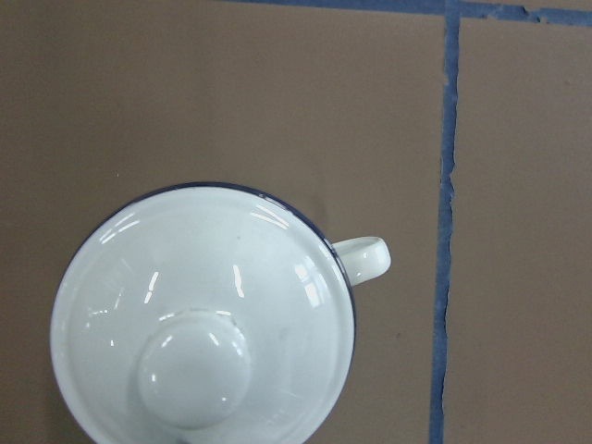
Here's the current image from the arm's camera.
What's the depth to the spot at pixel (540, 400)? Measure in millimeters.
Close to 283 mm.
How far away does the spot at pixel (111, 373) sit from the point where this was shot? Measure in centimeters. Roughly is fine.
About 14 cm.
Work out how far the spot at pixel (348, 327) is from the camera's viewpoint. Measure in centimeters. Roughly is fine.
It's roughly 15 cm from the lens.
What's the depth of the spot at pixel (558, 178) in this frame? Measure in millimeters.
Depth: 277 mm.
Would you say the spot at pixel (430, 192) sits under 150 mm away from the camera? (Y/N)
N
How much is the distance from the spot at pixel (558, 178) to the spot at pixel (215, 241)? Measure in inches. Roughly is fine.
My estimate is 9 in.
